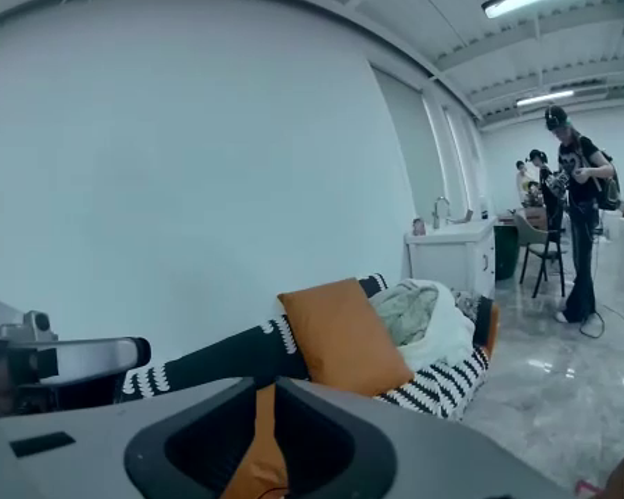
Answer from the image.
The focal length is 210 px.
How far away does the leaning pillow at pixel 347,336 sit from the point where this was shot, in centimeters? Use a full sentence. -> In camera coordinates, the leaning pillow at pixel 347,336 has a depth of 76.2 cm.
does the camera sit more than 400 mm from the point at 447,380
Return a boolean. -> True
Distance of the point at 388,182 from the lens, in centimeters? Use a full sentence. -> The estimated depth of the point at 388,182 from the camera is 148.5 cm.
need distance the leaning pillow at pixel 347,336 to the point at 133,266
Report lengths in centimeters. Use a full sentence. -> The point at 133,266 lies at a distance from the leaning pillow at pixel 347,336 of about 84.6 cm.
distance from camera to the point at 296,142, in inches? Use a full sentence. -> In this image, the depth of the point at 296,142 is roughly 41.0 in.
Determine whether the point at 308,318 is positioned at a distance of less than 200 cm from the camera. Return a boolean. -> True
